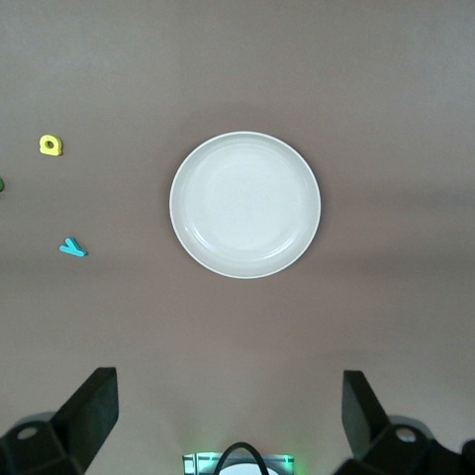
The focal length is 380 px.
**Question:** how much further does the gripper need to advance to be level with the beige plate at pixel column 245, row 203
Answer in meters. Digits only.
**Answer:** 0.368

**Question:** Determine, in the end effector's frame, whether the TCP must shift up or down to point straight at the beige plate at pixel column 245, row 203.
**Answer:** up

